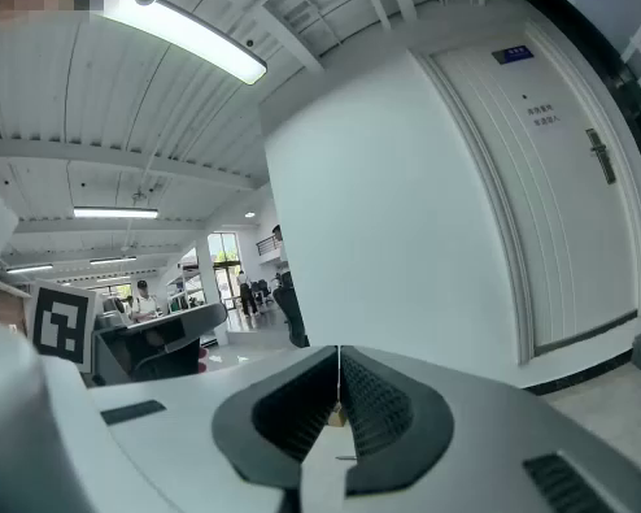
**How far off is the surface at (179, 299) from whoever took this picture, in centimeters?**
Estimated at 471.2 cm.

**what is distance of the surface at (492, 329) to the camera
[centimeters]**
That's 87.7 cm.

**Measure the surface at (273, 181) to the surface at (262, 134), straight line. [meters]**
Just about 0.564 m.

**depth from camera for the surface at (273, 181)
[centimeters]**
Maybe 172.4 cm.

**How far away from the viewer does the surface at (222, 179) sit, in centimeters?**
Close to 284.5 cm.

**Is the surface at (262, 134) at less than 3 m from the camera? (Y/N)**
Y

